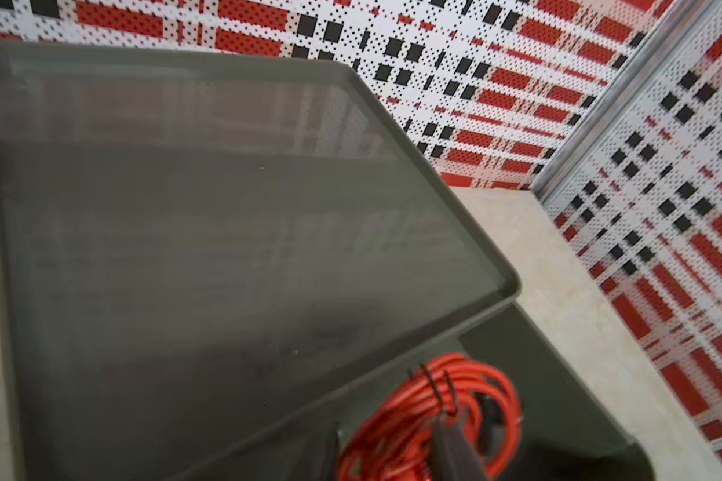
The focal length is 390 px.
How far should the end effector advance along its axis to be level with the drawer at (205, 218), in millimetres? 86 millimetres
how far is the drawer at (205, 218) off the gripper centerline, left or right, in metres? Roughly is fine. 0.07 metres to the left
